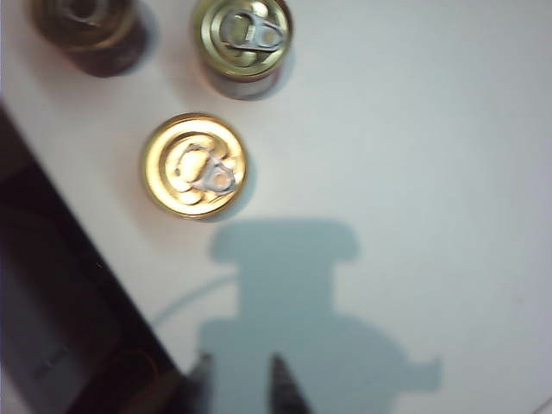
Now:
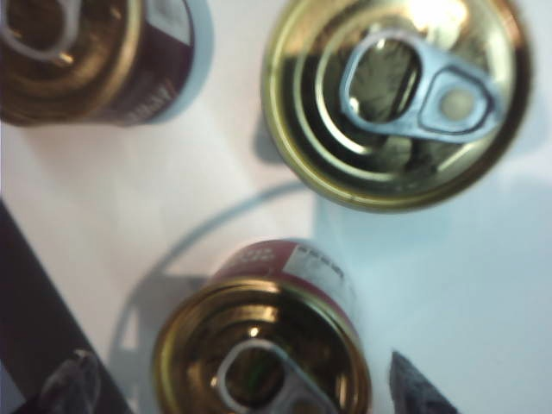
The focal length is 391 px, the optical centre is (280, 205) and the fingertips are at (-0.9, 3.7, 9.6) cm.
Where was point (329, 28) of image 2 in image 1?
[218, 10]
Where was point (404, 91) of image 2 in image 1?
[248, 33]
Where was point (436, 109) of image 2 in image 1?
[261, 38]
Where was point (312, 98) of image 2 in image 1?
[215, 37]
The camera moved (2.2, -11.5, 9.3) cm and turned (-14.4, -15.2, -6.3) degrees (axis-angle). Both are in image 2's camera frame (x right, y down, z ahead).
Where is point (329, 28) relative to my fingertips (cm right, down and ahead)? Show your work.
Match in image 1: (218, 10)
Lens distortion: small
Corrected for the turn = (218, 10) rotated by (14.4, 15.2, 6.3) degrees = (353, -135)
Parallax in y = -135 - 28 = -163 px
Pixels from centre = -135 - 205 = -340 px
Depth = (focal length * move down - pixels from centre * move ahead) / parallax = (391 * (-11.5) - (-340) * 9.3) / (-163) = (-4496.5 - (-3162)) / (-163) = -1334.5 / (-163) = 8.2 cm
Right of the camera = (x - centre x) * depth / focal length = (329 - 280) * 8.2 / 391 = 1.0 cm
Down from the camera = (y - centre y) * depth / focal length = (28 - 205) * 8.2 / 391 = -3.7 cm
From the fingertips = (right, down, depth) - fingertips = (1.0, -3.7, 8.2) - (-0.9, 3.7, 9.6) = (1.9, -7.4, -1.4) cm
Between the fingers? no
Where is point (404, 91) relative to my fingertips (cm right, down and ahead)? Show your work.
Match in image 1: (248, 33)
Lens distortion: small
Corrected for the turn = (248, 33) rotated by (14.4, 15.2, 6.3) degrees = (386, -105)
Parallax in y = -105 - 91 = -196 px
Pixels from centre = -105 - 205 = -310 px
Depth = (focal length * move down - pixels from centre * move ahead) / parallax = (391 * (-11.5) - (-310) * 9.3) / (-196) = (-4496.5 - (-2883)) / (-196) = -1613.5 / (-196) = 8.2 cm
Right of the camera = (x - centre x) * depth / focal length = (404 - 280) * 8.2 / 391 = 2.6 cm
Down from the camera = (y - centre y) * depth / focal length = (91 - 205) * 8.2 / 391 = -2.4 cm
From the fingertips = (right, down, depth) - fingertips = (2.6, -2.4, 8.2) - (-0.9, 3.7, 9.6) = (3.5, -6.1, -1.4) cm
Between the fingers? no
